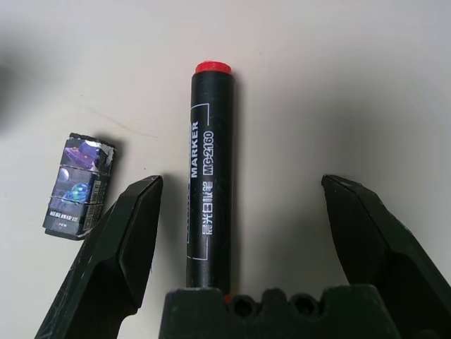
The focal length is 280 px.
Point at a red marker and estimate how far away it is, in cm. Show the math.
Location: (209, 177)
Edges: (190, 178), (232, 178)
Apparent size = 232 − 190 = 42 px
Actual size ≈ 1.8 cm
Distance from the camera = focal length × actual size ÷ apparent size = 280 × 1.8 ÷ 42 = 12.0 cm
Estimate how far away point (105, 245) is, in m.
0.08
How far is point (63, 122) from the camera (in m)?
0.13
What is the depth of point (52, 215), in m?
0.12
